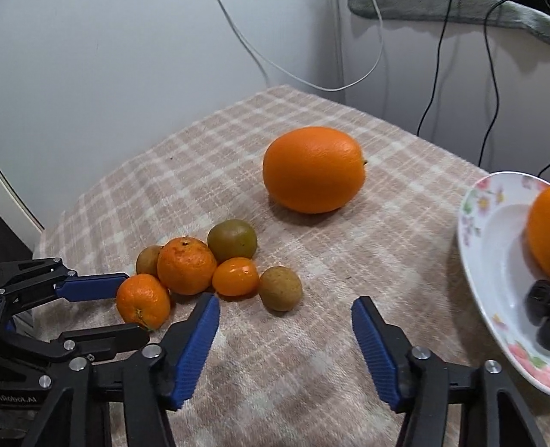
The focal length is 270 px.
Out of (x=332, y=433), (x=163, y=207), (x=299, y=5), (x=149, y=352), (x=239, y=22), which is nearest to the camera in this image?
(x=149, y=352)

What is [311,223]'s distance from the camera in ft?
0.638

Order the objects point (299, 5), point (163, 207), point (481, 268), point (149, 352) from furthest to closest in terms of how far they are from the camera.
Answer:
point (299, 5) → point (163, 207) → point (481, 268) → point (149, 352)

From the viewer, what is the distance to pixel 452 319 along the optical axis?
0.408ft

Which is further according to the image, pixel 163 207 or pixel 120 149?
pixel 120 149

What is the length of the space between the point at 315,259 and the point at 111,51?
0.346 meters

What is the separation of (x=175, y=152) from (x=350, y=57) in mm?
390

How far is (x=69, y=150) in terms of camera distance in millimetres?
269

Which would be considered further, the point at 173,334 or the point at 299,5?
the point at 299,5

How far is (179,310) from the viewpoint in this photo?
0.523ft

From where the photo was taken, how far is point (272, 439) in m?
0.099

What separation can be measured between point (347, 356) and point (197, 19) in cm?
41.8

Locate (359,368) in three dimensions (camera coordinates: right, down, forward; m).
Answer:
(0.044, 0.076, 0.119)

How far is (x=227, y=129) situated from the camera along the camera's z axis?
1.071 ft

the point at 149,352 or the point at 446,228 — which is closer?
the point at 149,352

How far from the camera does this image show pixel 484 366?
0.056 meters

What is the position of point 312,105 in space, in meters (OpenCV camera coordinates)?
(0.050, -0.161, 0.333)

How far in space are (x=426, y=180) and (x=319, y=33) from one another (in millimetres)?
385

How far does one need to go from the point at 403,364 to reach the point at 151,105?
38.9cm

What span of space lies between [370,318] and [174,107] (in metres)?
0.370

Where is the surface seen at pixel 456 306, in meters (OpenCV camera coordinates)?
(0.111, 0.050, 0.129)

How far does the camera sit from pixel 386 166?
222 millimetres

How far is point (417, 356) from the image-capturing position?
6.8 centimetres
